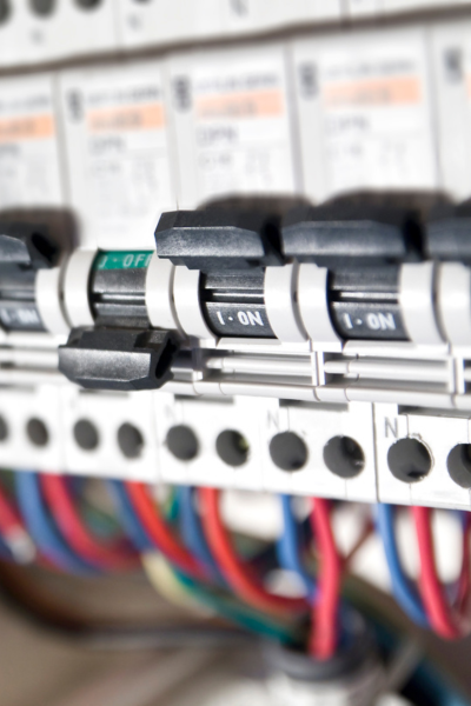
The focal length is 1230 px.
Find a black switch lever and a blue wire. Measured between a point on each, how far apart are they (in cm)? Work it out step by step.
Black switch lever: at (219, 239), depth: about 16.6 cm
Blue wire: at (397, 570), depth: about 19.2 cm
Gap across the image: about 5.6 cm
Depth gap = 19.2 - 16.6 = 2.6 cm
Distance = sqrt(gap across the image^2 + depth gap^2) = sqrt(5.6^2 + 2.6^2) = 6.2 cm
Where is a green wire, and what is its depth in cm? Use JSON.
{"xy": [237, 611], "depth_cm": 23.5}
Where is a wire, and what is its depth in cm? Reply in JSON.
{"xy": [325, 584], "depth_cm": 19.8}
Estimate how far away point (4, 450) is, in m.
0.20
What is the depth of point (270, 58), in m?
0.17
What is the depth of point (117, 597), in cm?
27.5
